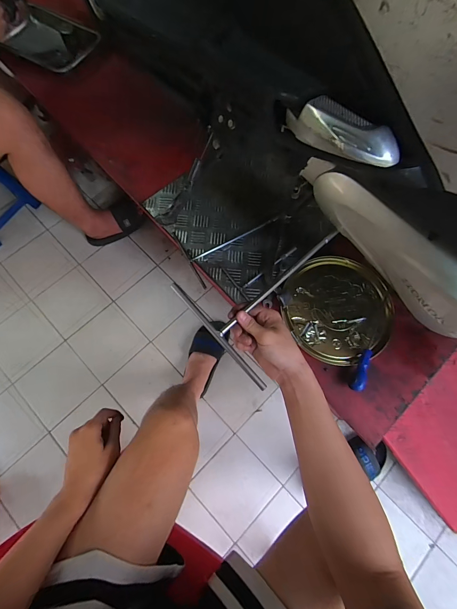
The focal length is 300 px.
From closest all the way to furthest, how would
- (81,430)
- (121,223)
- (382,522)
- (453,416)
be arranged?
1. (382,522)
2. (81,430)
3. (453,416)
4. (121,223)

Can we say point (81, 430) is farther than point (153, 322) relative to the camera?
No

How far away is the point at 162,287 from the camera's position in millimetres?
1042

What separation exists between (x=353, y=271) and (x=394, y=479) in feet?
2.089

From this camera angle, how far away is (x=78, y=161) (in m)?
1.183

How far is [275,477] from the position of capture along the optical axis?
0.855 m

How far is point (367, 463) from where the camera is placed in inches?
32.96

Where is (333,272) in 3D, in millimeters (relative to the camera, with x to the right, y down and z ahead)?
(259, -79, 735)

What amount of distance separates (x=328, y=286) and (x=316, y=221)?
0.181 metres

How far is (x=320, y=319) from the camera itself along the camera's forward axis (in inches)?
27.23

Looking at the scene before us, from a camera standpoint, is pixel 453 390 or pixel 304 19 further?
pixel 453 390

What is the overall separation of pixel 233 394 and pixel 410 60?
84.6 cm

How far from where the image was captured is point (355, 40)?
0.895ft

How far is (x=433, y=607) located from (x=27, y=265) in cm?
158.0

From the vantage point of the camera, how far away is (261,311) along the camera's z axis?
0.455m

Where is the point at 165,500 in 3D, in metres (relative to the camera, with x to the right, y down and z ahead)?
(-0.084, 0.264, 0.402)

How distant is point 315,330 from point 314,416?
12.07 inches

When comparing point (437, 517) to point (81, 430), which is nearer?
point (81, 430)

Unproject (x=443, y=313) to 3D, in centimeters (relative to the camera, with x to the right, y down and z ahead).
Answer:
(30.9, 1.3, 42.8)

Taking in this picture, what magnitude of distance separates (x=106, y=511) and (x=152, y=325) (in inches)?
25.97

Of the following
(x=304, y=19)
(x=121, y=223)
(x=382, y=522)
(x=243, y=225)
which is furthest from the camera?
(x=121, y=223)

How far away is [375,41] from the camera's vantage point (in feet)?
0.827

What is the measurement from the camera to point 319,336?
680mm
